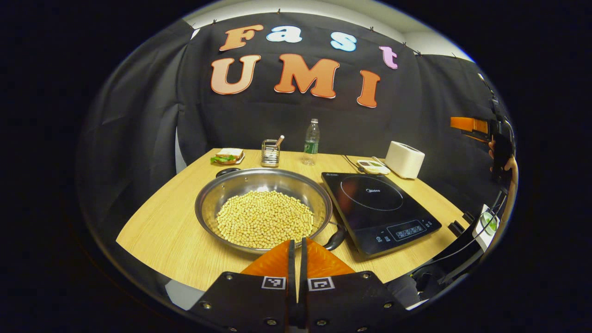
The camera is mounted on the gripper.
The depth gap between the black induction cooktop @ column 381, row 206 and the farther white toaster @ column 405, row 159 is 23.2 cm.
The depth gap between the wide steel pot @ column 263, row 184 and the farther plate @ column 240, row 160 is 22.4 cm.
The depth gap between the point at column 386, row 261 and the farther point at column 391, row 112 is 56.4 cm.
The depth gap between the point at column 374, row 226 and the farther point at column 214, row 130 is 58.5 cm.
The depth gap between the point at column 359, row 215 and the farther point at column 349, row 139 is 62.8 cm.
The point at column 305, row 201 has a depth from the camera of 36.4 cm.
